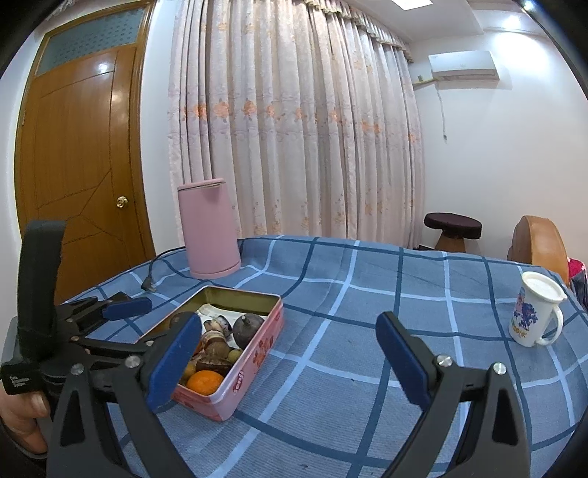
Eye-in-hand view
Between the spot at (227, 290) and the spot at (344, 189), the one more in the foreground is the spot at (227, 290).
Comparing how far the spot at (135, 366) and the spot at (208, 224) are from the camera, the farther is the spot at (208, 224).
Of the spot at (425, 156) and the spot at (336, 301), the shallower in depth is the spot at (336, 301).
The spot at (479, 284) sits 0.319 m from the camera.
